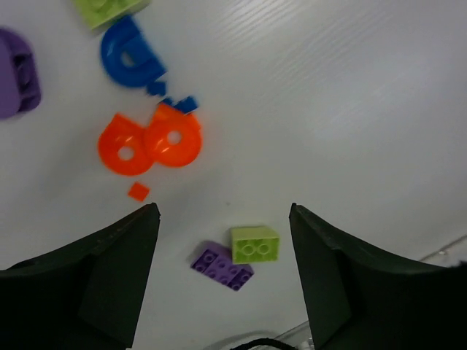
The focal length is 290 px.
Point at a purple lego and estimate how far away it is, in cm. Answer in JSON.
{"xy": [214, 264], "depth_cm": 29.4}
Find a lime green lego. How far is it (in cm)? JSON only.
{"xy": [255, 244], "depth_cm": 29.1}
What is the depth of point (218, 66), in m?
0.238
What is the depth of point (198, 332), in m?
0.358
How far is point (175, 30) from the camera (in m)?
0.224
